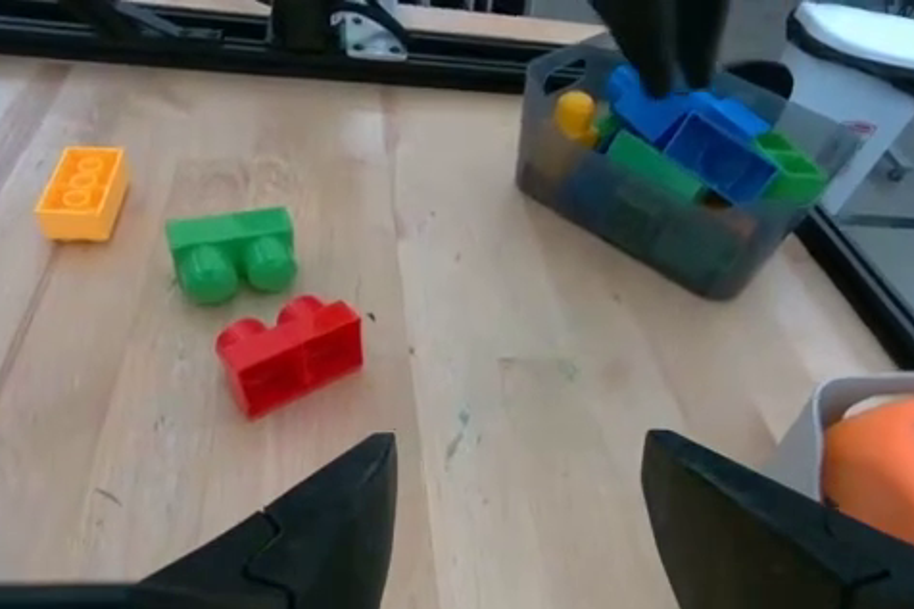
Reading this image like a line of Arabic text, which would you reach first, the green block at 231,248 or the blue block at 734,170? the blue block
Which direction, left or right, would a camera pan that heads toward the green block at 231,248? left
In standard image coordinates, is the x value of the blue block at 734,170 less than half the image width? no
